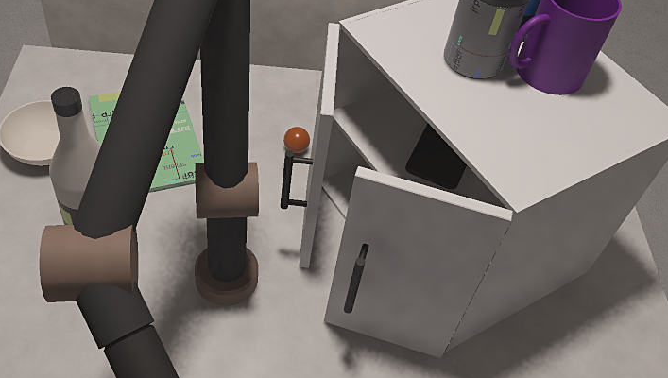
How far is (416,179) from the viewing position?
0.935 metres

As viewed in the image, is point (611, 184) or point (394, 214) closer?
point (394, 214)

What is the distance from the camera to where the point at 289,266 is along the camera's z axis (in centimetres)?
101.1

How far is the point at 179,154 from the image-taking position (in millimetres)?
1109

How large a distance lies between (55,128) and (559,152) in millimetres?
769

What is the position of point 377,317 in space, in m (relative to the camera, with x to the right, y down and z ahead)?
(0.056, 0.166, 0.914)

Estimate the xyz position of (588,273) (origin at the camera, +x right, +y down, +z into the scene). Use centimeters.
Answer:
(38.0, 12.7, 106.6)

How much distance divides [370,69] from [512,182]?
0.316 meters

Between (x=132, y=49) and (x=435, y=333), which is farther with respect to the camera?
(x=132, y=49)

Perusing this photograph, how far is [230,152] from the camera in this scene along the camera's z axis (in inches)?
30.49

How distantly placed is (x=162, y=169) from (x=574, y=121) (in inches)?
23.83

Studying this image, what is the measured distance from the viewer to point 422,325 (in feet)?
2.944

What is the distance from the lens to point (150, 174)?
1.996 ft

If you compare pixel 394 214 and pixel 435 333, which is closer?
pixel 394 214

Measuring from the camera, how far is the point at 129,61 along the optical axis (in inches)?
49.03

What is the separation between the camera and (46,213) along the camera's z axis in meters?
1.021

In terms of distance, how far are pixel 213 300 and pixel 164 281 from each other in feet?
0.256
